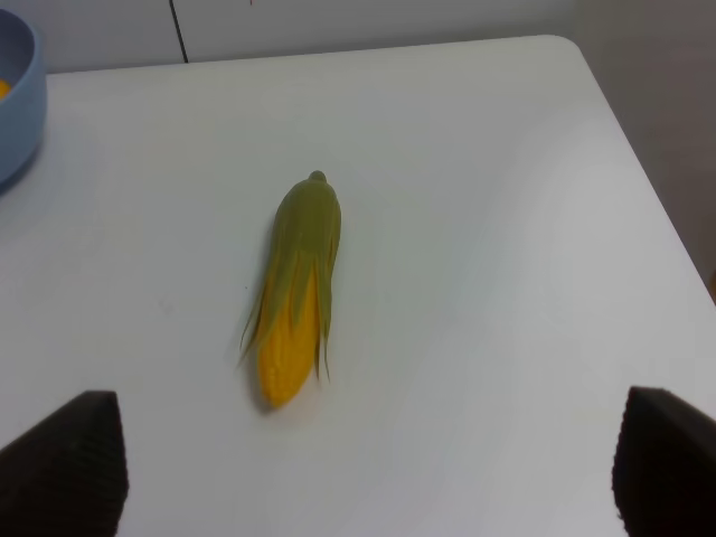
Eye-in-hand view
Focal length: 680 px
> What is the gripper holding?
The gripper isn't holding anything.
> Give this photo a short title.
Corn cob on a white table
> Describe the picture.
A yellow corn cob with a green husk lies on a white tabletop between two dark gripper fingers, with part of a blue-grey container at the left edge.
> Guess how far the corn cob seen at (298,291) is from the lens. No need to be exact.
roughly 445 mm
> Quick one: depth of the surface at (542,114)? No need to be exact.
roughly 625 mm
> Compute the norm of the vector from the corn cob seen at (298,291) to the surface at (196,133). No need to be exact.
roughly 244 mm
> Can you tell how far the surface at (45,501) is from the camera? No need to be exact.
roughly 90 mm
